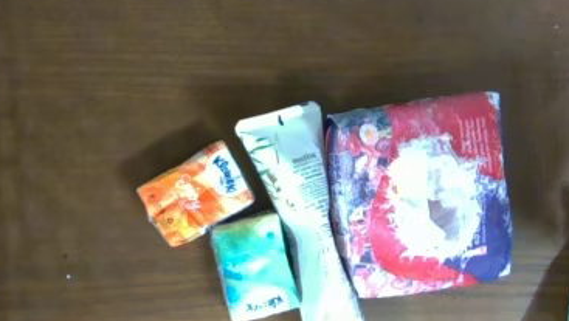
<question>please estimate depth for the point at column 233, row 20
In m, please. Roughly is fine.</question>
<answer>0.40 m or so.</answer>
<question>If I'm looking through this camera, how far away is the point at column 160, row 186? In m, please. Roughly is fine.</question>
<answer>Looks like 0.36 m.</answer>
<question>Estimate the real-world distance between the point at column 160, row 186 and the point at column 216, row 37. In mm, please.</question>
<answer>127 mm</answer>
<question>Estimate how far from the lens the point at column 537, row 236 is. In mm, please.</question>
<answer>433 mm or so.</answer>
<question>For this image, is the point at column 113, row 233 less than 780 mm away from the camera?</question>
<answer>Yes</answer>
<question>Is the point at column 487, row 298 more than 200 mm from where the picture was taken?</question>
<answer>Yes</answer>
